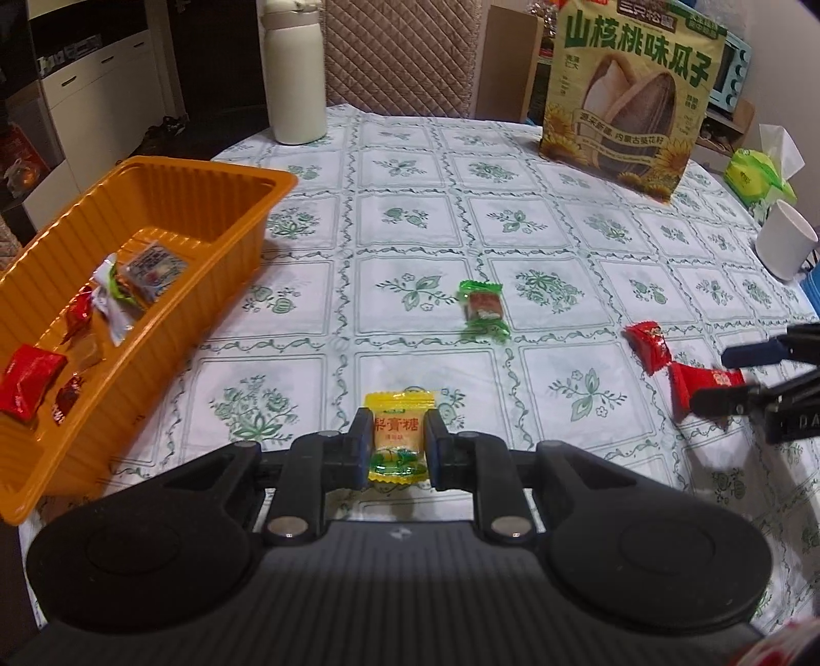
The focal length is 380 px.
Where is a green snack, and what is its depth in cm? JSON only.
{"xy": [482, 297], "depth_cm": 24.2}
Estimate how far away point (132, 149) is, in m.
1.838
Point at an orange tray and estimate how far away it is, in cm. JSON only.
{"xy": [206, 211], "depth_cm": 27.2}
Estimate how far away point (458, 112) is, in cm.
95.9
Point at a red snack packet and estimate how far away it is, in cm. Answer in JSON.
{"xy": [644, 336], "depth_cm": 22.8}
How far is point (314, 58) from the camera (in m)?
0.338
